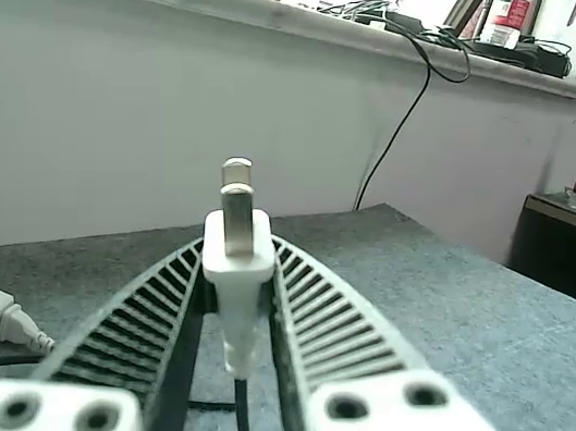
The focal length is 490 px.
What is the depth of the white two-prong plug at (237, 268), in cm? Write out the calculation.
Real size ≈ 1.6 cm
Opposite edges: (204, 268), (273, 268)
Size in pixels = 273 − 204 = 69 px
Distance from the camera = focal length × real size / size in pixels = 490 × 1.6 / 69 = 11.4 cm
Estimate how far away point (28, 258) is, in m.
0.437
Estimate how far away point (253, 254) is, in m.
0.115
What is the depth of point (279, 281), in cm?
10.7
